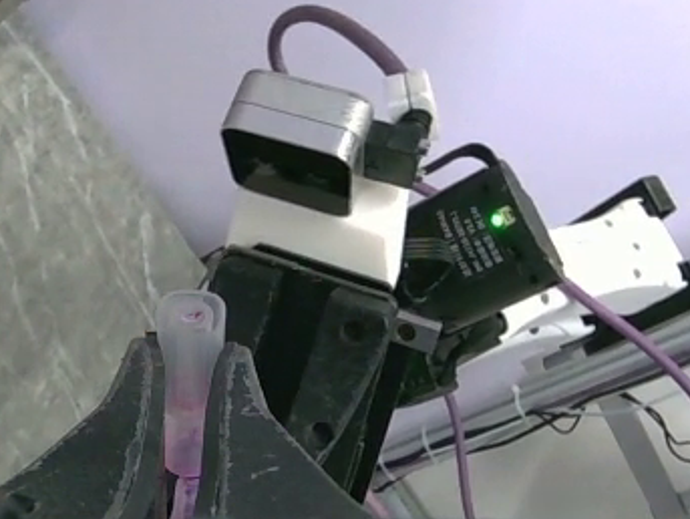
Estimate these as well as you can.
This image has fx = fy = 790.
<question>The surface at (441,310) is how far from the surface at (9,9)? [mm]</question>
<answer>443mm.</answer>
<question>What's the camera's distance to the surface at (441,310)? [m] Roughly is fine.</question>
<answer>0.32m.</answer>
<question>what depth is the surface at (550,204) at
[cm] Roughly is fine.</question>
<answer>79cm.</answer>
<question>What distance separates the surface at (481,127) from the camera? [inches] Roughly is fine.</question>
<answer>30in.</answer>
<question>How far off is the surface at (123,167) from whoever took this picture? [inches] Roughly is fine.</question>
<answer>29in.</answer>
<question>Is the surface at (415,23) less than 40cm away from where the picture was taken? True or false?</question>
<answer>False.</answer>
